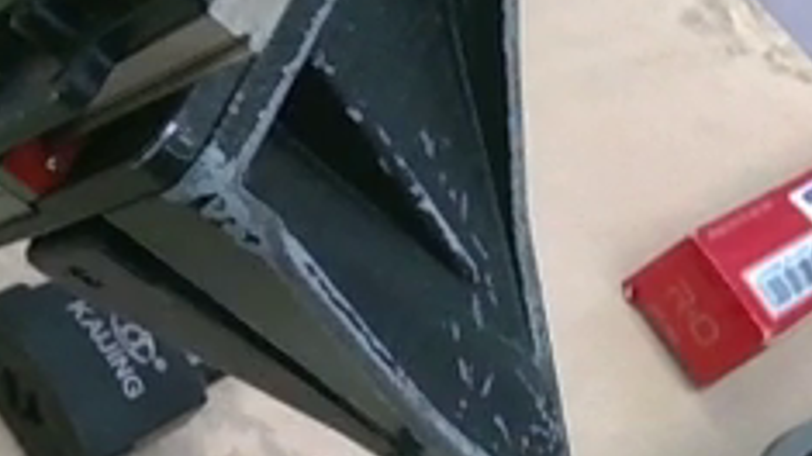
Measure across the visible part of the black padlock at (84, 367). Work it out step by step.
Actual size ~ 5.2 cm
Edge pixels: (33, 288), (136, 448)
Size in the image = sqrt((136 - 33)**2 + (448 - 288)**2) = 190 px
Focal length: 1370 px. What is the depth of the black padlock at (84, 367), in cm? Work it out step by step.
Depth = focal length * actual size / size in the image = 1370 * 5.2 / 190 = 37.5 cm
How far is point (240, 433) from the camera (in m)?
0.412
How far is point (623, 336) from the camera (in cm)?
49.8
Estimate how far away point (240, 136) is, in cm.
14.7
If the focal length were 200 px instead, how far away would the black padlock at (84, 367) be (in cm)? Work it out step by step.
Depth = focal length * actual size / size in the image = 200 * 5.2 / 190 = 5.5 cm
